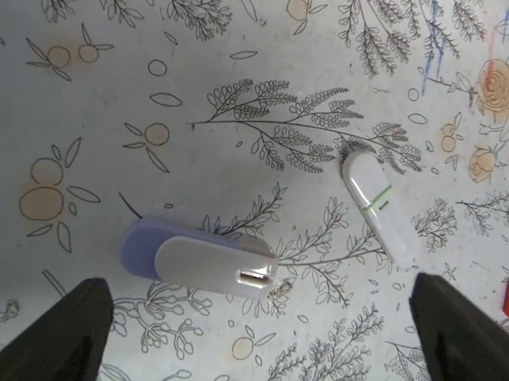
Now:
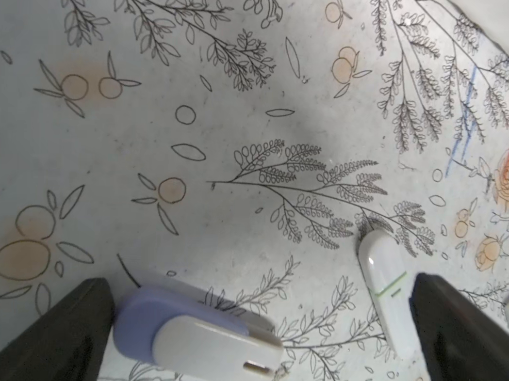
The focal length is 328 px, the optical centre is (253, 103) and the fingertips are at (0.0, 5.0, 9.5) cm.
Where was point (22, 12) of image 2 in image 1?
[6, 1]
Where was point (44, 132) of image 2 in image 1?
[40, 97]
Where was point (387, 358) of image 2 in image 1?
[390, 271]
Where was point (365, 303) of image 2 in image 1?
[358, 220]
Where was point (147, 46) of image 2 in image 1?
[113, 13]
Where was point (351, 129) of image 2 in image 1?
[316, 61]
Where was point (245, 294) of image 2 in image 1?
[239, 219]
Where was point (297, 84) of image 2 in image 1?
[256, 27]
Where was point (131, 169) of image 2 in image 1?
[118, 120]
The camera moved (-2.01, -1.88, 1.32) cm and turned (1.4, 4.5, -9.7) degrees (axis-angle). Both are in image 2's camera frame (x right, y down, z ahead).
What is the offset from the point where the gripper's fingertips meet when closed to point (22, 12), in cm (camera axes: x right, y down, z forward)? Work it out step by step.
Match in image 1: (6, 1)
Lens distortion: small
Corrected for the turn = (6, 1) rotated by (-1.4, -4.5, 9.7) degrees = (-12, -41)
Disparity in y = -41 - 12 = -53 px
Pixels from centre = -41 - 103 = -144 px
Depth = (focal length * move down - pixels from centre * move ahead) / disparity = (328 * (-1.88) - (-144) * 1.32) / (-53) = (-616.64 - (-190.08)) / (-53) = -426.56 / (-53) = 8.0 cm
Right of the camera = (x - centre x) * depth / focal length = (22 - 253) * 8.0 / 328 = -5.6 cm
Down from the camera = (y - centre y) * depth / focal length = (12 - 103) * 8.0 / 328 = -2.2 cm
From the fingertips = (right, down, depth) - fingertips = (-5.6, -2.2, 8.0) - (0.0, 5.0, 9.5) = (-5.6, -7.2, -1.5) cm
Between the fingers? no
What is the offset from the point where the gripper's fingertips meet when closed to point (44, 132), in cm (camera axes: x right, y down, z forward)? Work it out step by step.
Match in image 1: (40, 97)
Lens distortion: small
Corrected for the turn = (40, 97) rotated by (-1.4, -4.5, 9.7) degrees = (6, 65)
Disparity in y = 65 - 132 = -67 px
Pixels from centre = 65 - 103 = -38 px
Depth = (focal length * move down - pixels from centre * move ahead) / disparity = (328 * (-1.88) - (-38) * 1.32) / (-67) = (-616.64 - (-50.16)) / (-67) = -566.48 / (-67) = 8.5 cm
Right of the camera = (x - centre x) * depth / focal length = (44 - 253) * 8.5 / 328 = -5.4 cm
Down from the camera = (y - centre y) * depth / focal length = (132 - 103) * 8.5 / 328 = 0.8 cm
From the fingertips = (right, down, depth) - fingertips = (-5.4, 0.8, 8.5) - (0.0, 5.0, 9.5) = (-5.4, -4.2, -1.0) cm
Between the fingers? no
